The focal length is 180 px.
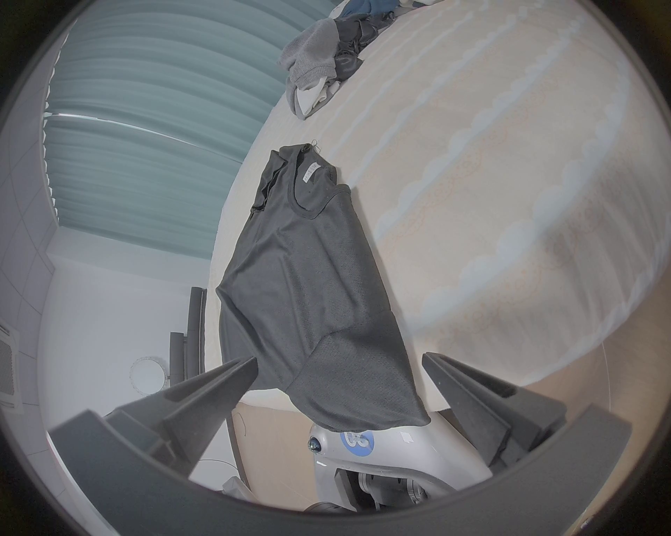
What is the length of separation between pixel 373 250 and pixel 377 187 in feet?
0.196

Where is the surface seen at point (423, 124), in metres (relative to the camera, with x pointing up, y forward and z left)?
(0.126, 0.123, -0.078)

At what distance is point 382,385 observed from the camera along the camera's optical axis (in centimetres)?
10.1

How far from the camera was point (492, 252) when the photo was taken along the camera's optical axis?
79 millimetres

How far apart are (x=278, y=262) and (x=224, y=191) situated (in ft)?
6.069

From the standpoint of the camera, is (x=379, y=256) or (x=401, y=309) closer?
(x=401, y=309)

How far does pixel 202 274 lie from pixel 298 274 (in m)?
2.716

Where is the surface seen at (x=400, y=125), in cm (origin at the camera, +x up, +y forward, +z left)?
(13.9, 14.3, -6.4)

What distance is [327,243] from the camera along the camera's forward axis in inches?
6.98

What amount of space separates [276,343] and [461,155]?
27.8 centimetres

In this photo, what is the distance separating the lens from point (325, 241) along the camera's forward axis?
0.181m

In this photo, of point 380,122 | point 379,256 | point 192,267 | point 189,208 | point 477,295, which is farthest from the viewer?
point 192,267

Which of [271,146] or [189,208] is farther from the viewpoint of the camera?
[189,208]

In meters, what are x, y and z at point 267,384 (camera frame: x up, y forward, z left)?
(-0.169, 0.226, 0.099)

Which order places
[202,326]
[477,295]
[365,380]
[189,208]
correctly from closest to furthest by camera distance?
[477,295] < [365,380] < [189,208] < [202,326]

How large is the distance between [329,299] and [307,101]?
39.0cm

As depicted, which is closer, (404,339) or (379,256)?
(404,339)

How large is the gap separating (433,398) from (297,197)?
0.887 feet

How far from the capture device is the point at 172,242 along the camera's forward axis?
73.07 inches

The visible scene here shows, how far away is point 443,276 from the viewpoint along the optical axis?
0.100 meters

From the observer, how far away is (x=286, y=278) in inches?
9.20

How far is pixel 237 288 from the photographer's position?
0.418 meters

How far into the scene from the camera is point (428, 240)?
111 mm
